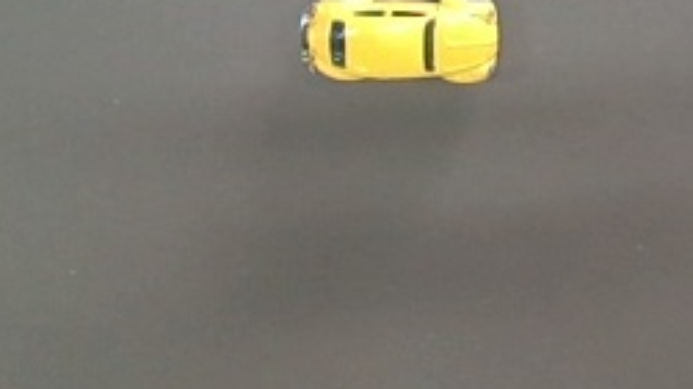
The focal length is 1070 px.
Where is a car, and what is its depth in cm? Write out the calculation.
Position in the image: (398, 42)
Endpoints: (302, 40), (501, 40)
Apparent span = 501 − 302 = 199 px
Real span ≈ 11.0 cm
Distance from the camera = focal length × real span ÷ apparent span = 1070 × 11.0 ÷ 199 = 59.1 cm
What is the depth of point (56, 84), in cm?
61.6
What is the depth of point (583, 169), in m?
0.631
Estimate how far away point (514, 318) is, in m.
0.651
